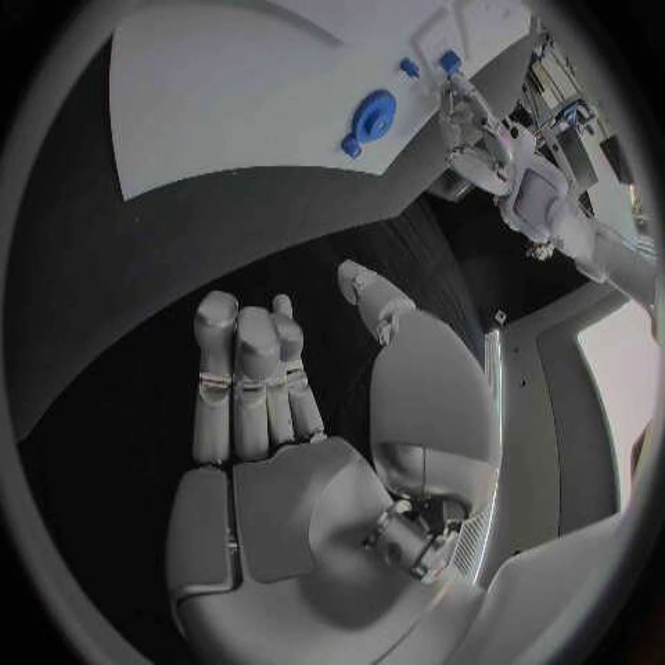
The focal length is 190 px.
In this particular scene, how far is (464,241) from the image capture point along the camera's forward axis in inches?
84.48

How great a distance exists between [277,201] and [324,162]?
0.074 meters

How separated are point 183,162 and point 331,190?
23.5 centimetres

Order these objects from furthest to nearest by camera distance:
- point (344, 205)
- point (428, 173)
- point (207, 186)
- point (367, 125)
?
point (428, 173)
point (344, 205)
point (367, 125)
point (207, 186)

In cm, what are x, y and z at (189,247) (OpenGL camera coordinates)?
(-15.9, 7.8, -17.1)

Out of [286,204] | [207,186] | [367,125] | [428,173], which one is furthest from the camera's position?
[428,173]

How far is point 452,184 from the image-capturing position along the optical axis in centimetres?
100.5

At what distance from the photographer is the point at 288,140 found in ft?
0.464

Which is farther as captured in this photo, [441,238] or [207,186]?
[441,238]

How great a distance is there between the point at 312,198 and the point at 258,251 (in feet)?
0.378

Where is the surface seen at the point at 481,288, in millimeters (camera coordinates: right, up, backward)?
(2387, 530, -2283)

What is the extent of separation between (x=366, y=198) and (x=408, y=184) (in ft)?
0.620

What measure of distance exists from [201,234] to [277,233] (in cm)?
14.0

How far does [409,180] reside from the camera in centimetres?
43.1

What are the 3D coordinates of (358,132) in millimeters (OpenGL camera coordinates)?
(35, 179, -162)

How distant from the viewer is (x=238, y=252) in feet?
0.847

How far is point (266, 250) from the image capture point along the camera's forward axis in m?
0.309

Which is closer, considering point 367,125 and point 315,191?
point 367,125

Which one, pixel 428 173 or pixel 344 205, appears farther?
pixel 428 173

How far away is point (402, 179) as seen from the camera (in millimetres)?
400

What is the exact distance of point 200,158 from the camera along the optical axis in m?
0.100

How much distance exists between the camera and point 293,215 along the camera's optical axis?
0.274 meters

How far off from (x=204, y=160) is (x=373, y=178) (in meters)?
0.313
